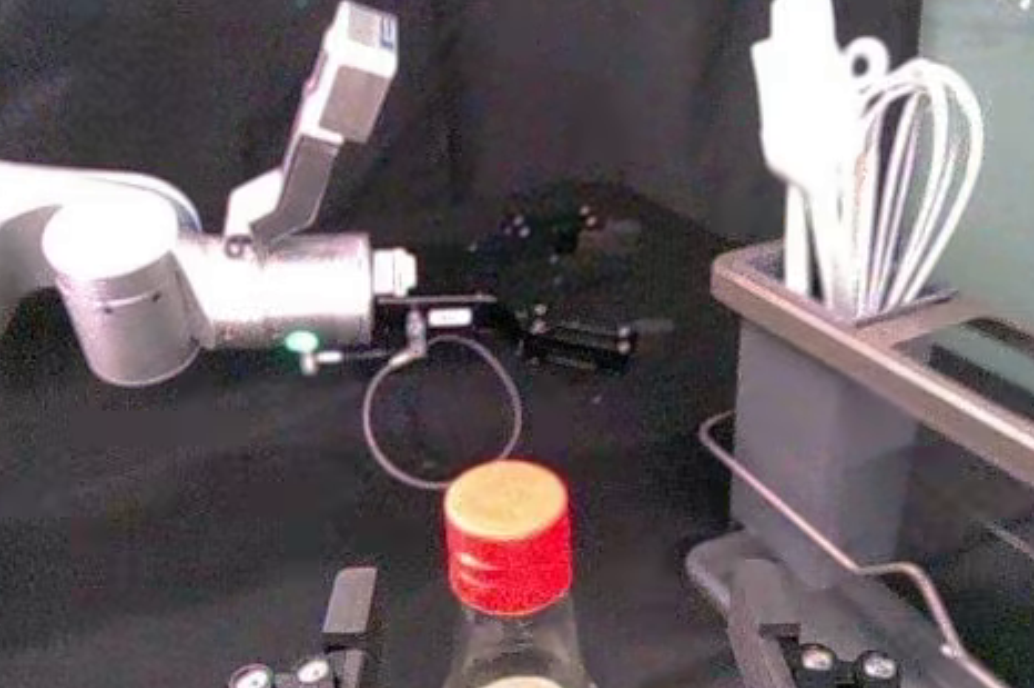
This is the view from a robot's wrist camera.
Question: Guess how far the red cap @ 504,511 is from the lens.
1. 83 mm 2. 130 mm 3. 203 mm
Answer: 3. 203 mm

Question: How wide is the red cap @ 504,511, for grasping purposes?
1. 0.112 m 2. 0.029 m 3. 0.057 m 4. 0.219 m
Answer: 2. 0.029 m

